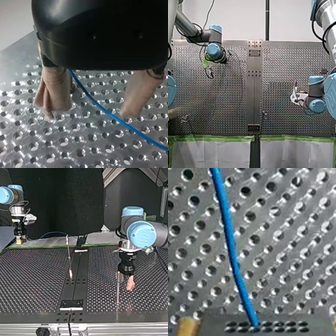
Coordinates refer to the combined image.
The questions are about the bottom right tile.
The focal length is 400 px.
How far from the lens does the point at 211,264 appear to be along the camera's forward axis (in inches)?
13.07

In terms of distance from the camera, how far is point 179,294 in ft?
1.12

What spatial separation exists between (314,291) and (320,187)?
9.2 centimetres

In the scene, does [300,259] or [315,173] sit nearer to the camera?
[315,173]

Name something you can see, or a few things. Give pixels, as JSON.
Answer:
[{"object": "blue cable", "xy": [228, 224]}]

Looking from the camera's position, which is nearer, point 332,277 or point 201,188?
point 201,188

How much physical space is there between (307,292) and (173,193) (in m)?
0.14

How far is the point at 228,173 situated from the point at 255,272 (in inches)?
3.34

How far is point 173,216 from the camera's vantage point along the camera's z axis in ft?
1.03

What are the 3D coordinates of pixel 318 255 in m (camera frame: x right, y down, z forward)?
(0.055, 0.003, 0.335)

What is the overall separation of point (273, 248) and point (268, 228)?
0.059 feet

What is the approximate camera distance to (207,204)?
1.026 ft

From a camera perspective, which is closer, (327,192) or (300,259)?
(327,192)

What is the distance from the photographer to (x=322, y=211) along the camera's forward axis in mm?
320

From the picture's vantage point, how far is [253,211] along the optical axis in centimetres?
31.7

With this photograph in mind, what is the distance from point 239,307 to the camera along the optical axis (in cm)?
35.2

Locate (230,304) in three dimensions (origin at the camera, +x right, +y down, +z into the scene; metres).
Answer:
(-0.019, 0.046, 0.349)

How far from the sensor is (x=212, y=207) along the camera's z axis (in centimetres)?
31.4
